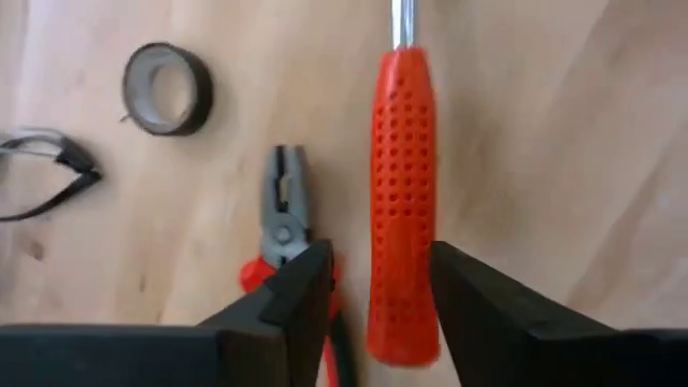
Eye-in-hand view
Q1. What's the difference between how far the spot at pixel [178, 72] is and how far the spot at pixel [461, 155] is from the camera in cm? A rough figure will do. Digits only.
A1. 3

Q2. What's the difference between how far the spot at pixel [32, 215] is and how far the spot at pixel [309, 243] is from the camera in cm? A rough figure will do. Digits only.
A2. 5

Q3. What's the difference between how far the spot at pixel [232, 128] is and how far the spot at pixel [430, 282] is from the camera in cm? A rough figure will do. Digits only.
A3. 6

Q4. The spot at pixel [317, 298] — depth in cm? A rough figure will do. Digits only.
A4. 8

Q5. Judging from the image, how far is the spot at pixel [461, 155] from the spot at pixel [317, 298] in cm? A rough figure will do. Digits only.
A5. 9

